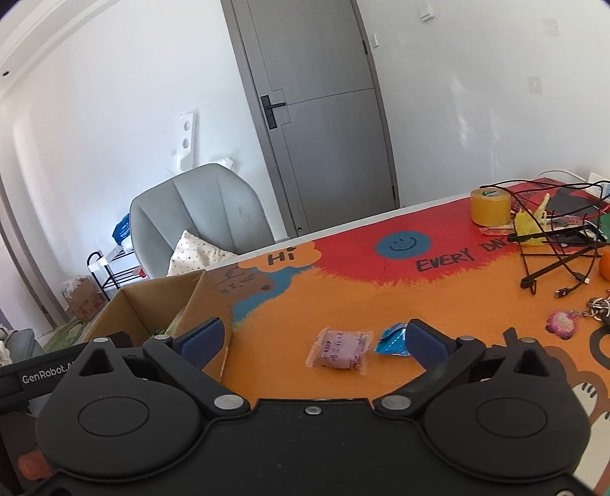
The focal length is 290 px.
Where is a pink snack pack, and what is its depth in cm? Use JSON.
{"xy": [339, 349], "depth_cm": 27.2}
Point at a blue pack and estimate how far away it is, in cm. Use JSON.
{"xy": [393, 339], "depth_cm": 26.3}
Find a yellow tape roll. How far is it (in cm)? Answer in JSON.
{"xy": [490, 206], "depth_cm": 41.3}
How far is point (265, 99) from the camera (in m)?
1.611
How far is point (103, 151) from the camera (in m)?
1.555
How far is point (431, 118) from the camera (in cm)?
118.1
